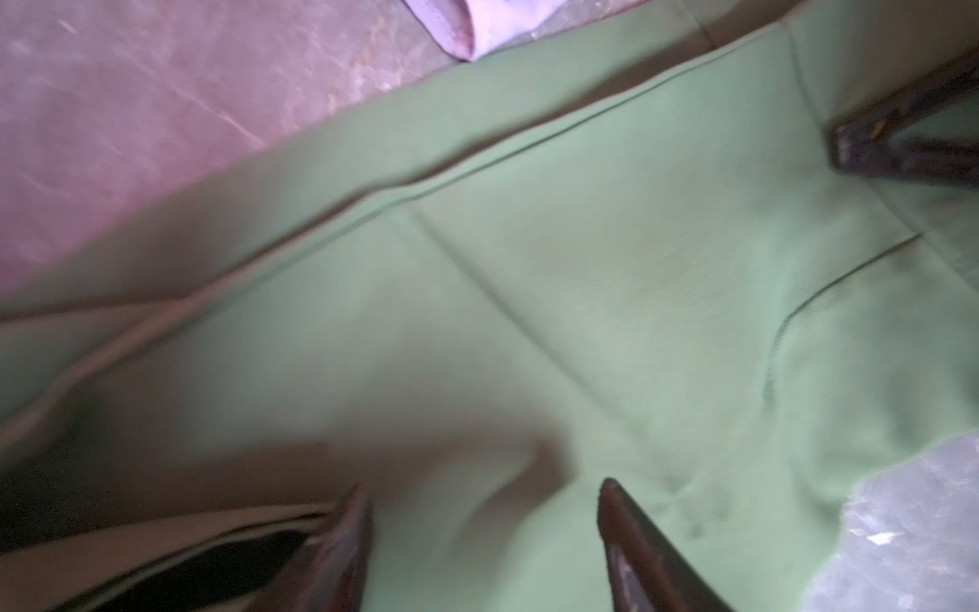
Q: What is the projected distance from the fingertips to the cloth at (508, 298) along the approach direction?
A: Around 4.3 cm forward.
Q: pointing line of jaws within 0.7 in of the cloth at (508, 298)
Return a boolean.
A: False
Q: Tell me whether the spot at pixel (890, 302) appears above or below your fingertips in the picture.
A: The spot at pixel (890, 302) appears above the fingertips in the picture.
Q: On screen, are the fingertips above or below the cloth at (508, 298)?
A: In the image, the fingertips are below the cloth at (508, 298).
